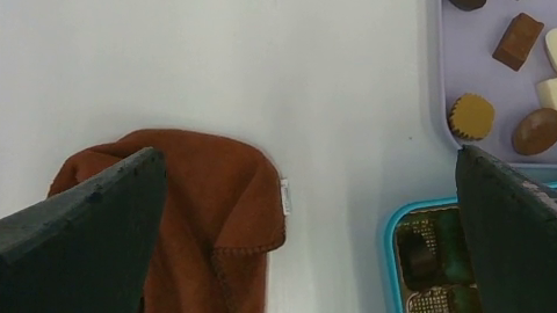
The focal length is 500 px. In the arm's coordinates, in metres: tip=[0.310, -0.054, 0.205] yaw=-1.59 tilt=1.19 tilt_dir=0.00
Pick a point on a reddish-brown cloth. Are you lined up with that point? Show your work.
Reddish-brown cloth: pixel (223, 213)
Spot straight below the gripper: (325, 209)
Gap right in the image ≈ -0.066 m
Gap up in the image ≈ -0.003 m
Image right, in the arm's axes = (cos(yaw), sin(yaw)) = (cos(-1.59), sin(-1.59)) = (-0.019, -1.000)
Image up, in the arm's axes = (-sin(yaw), cos(yaw)) = (1.000, -0.019)
Move = gap right × image right + gap up × image up = -0.066 × (-0.019, -1.000) + (-0.003) × (1.000, -0.019) = (-0.002, 0.066) m
Goal = tip + move = (0.310, -0.054) + (-0.002, 0.066) = (0.308, 0.012) m
Length of the move = √((-0.002)² + 0.066²) = 0.066 m
Lined up (within 0.02 m)? 0.066 ≥ 0.02, so no
